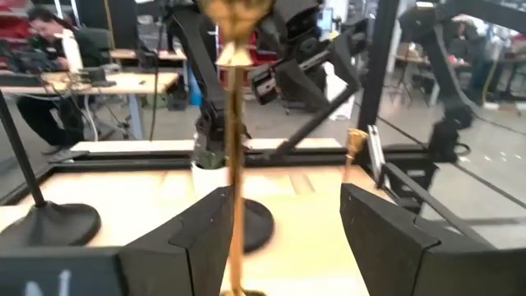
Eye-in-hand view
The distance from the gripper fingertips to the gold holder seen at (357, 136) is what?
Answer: The gold holder seen at (357, 136) is 13.9 inches away.
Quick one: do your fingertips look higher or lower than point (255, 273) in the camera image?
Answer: In the camera image, the fingertips appear higher than point (255, 273).
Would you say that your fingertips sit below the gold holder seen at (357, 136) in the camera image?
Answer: Yes.
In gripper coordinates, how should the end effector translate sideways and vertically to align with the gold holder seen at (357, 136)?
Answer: To line the gripper up with the gold holder seen at (357, 136) in its own frame, it should move 5.4 inches right and 2.8 inches down.
